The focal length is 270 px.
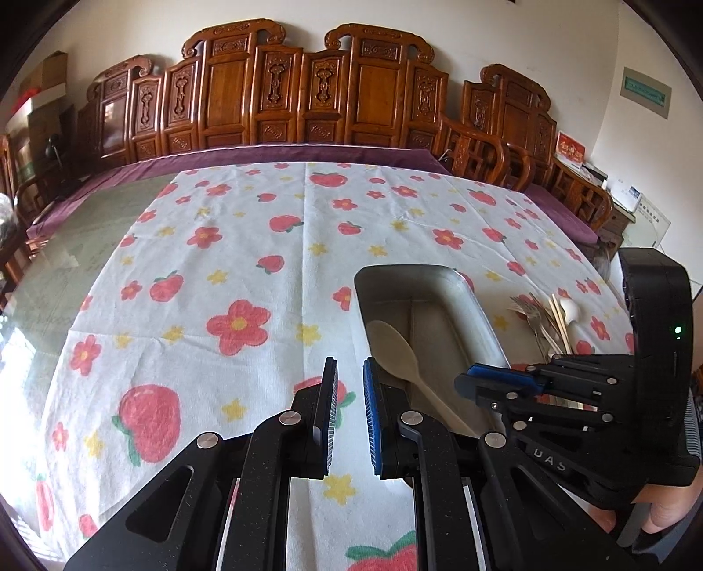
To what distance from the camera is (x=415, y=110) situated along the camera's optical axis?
3.399 ft

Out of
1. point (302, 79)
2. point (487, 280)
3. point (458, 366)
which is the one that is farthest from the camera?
point (302, 79)

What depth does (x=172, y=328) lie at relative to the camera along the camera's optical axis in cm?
24.7

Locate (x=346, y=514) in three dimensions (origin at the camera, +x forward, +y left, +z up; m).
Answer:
(0.156, 0.003, -0.162)

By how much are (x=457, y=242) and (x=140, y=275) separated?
0.488m

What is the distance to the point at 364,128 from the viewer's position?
107.6 centimetres

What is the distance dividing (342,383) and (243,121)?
1.258 meters

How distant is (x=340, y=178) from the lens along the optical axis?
1.760 feet

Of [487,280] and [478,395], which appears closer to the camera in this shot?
[478,395]

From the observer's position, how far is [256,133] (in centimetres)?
102.5

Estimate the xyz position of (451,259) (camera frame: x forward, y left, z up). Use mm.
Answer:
(382, -149, 59)

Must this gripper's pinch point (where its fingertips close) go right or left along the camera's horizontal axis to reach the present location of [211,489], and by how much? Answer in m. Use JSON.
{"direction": "left", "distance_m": 0.036}

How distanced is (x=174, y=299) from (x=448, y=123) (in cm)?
124.6

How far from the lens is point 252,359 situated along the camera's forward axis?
0.783ft

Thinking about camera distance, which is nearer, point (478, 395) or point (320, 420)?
point (320, 420)

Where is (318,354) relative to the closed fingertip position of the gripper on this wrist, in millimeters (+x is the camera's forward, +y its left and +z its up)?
(121, 30, -18)

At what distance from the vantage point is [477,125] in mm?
1088

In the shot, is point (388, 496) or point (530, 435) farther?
point (388, 496)

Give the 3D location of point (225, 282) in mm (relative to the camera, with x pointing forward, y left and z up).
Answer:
(301, 151, 20)

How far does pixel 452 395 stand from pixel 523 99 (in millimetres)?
1666

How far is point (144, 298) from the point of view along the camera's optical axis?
0.875 feet

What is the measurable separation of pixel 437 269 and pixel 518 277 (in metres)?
0.207

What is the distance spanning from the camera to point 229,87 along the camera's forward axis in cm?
86.2

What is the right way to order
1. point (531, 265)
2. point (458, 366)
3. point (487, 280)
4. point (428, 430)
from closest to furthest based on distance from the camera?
point (428, 430) → point (458, 366) → point (487, 280) → point (531, 265)

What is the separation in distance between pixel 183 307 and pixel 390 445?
0.285 metres

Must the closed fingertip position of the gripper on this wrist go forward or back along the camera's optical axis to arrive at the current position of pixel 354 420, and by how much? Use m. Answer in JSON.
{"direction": "forward", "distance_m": 0.081}

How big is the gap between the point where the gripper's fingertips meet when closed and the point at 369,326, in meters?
0.121
